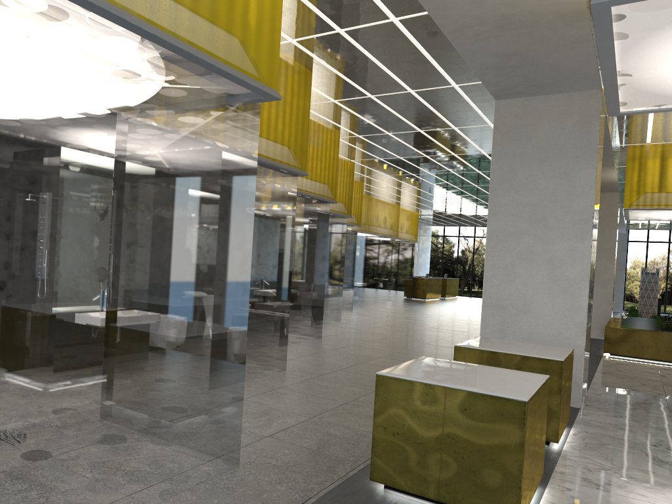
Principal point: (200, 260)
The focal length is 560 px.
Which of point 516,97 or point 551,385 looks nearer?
point 551,385

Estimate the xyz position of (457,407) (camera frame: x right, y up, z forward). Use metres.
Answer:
(2.29, -1.31, 4.97)

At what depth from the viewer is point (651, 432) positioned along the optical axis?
819cm

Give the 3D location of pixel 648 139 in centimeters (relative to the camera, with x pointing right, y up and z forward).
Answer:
(1187, 320, 1479)

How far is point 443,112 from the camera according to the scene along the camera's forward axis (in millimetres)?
13269

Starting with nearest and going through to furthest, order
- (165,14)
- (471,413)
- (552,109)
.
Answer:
(165,14) < (471,413) < (552,109)

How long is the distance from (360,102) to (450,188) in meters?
14.8

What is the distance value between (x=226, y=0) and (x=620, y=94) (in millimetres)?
4305

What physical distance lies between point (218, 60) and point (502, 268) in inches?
302

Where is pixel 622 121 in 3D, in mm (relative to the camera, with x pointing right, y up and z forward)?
(9866, 3252, 13061)

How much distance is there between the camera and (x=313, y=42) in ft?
31.2

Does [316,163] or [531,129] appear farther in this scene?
[316,163]

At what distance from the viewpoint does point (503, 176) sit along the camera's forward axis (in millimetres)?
10223

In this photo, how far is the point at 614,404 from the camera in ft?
32.3

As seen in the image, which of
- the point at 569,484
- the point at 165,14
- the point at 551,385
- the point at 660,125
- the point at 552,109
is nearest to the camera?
the point at 165,14

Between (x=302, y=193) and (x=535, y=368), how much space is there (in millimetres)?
7824

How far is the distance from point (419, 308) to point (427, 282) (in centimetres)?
881

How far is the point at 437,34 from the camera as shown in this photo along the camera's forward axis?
8868 mm

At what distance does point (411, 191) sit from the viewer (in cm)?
2740

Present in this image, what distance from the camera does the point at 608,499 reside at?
5601 millimetres

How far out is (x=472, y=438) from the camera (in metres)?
4.90

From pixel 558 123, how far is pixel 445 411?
7224 millimetres

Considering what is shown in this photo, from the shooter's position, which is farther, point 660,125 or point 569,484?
point 660,125
